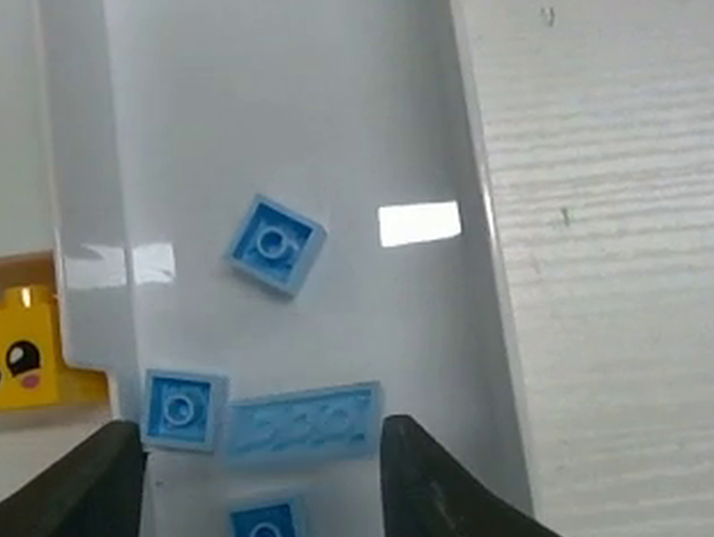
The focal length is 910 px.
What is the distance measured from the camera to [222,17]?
0.683 feet

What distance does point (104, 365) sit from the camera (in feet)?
0.590

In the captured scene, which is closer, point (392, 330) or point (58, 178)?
point (58, 178)

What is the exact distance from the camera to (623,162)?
0.655 ft

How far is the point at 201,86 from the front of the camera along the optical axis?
20.7 cm

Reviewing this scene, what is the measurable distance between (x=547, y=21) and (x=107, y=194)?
10.3 centimetres

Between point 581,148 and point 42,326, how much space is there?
0.386 feet

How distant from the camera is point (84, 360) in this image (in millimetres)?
169

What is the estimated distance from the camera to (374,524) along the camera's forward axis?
19.3 centimetres

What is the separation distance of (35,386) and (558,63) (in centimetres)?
12.8

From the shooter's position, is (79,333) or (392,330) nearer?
(79,333)

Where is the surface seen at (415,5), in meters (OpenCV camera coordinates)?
(0.013, -0.057, 0.204)

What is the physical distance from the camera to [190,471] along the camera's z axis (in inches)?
7.76

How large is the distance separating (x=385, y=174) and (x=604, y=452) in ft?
0.247

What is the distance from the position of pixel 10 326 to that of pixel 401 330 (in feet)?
0.264

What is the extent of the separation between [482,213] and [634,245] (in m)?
0.033

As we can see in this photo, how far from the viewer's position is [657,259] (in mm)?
197

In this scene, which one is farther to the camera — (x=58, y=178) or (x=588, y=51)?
(x=588, y=51)

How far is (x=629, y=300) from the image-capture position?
0.644ft

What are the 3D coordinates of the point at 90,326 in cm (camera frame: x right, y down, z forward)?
(-5.2, 1.1, 17.4)

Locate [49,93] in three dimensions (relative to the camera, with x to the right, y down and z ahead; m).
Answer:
(-0.058, -0.033, 0.171)
